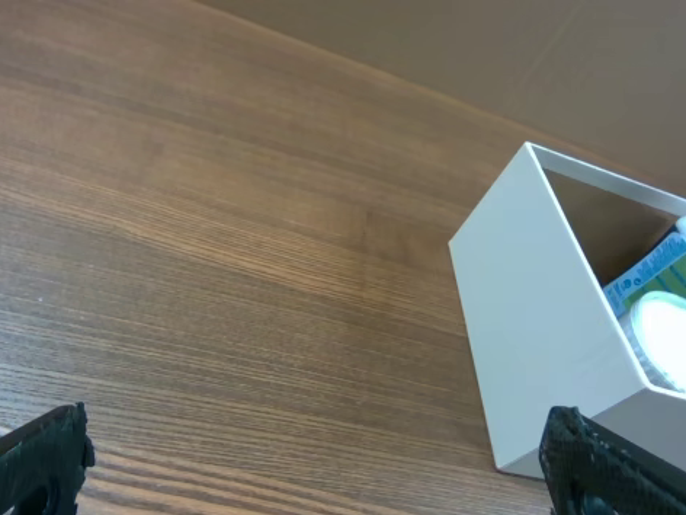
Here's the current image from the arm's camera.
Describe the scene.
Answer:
A white open-topped box stands on a brown wood-grain surface, holding a blue and green item and something with a round white top. Two black gripper fingers show at the bottom edge of the view. Much of the wooden surface is empty.
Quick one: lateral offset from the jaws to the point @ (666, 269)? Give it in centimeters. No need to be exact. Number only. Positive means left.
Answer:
-25
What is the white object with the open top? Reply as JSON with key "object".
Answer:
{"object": "box"}
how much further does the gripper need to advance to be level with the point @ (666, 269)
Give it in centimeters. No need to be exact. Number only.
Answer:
22
